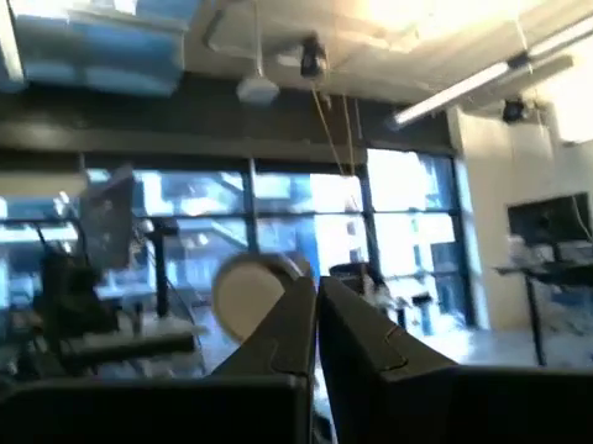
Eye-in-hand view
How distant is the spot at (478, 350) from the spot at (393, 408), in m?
about 4.81 m
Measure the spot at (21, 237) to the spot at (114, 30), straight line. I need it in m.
about 1.80 m
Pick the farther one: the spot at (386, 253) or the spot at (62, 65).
the spot at (386, 253)
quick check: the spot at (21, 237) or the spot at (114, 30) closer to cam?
the spot at (114, 30)
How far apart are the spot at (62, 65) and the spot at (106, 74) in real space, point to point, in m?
about 0.31 m
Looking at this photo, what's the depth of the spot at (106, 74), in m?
about 3.06 m
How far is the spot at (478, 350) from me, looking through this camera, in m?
about 4.26 m
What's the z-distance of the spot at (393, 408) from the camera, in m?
about 0.05 m
